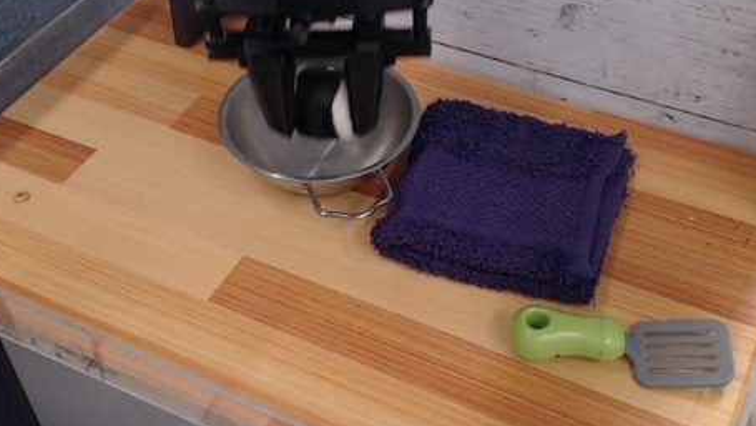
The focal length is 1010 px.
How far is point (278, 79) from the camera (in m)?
0.45
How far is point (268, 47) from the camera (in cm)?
44.1
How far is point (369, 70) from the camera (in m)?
0.44
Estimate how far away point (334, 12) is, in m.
0.43
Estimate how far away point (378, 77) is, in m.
0.44
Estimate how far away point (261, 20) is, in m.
0.44
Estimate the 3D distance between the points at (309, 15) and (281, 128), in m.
0.06
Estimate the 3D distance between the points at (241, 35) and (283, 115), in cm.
4.1
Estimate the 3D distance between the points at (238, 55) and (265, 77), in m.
0.02
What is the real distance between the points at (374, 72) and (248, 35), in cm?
5.7
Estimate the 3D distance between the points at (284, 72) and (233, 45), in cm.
2.8
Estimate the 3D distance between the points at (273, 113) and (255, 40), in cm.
3.8
